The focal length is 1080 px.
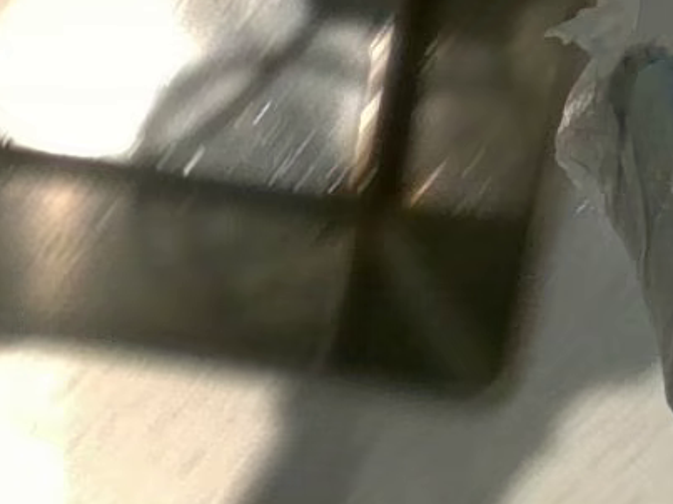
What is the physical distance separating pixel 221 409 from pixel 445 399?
0.218 feet

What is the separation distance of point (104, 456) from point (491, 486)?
11.6 centimetres

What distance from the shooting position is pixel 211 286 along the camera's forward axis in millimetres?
390

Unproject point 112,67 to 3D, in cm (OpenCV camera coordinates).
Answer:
(-10.8, -8.9, 50.8)

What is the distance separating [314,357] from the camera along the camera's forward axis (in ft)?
1.134

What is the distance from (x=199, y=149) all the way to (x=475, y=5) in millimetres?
164

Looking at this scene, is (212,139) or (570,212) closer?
(570,212)

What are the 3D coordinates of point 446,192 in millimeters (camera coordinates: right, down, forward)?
(40, -24, 432)

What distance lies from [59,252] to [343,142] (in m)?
0.175

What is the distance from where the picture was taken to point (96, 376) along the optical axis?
325 mm

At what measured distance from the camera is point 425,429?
338 mm

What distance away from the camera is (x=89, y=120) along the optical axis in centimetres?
51.4

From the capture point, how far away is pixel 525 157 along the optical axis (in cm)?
34.6

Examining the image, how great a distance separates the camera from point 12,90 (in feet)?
1.667

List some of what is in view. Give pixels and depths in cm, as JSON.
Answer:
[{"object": "sink", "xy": [86, 79], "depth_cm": 50.9}]

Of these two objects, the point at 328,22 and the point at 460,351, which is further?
the point at 328,22

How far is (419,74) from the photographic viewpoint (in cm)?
49.0
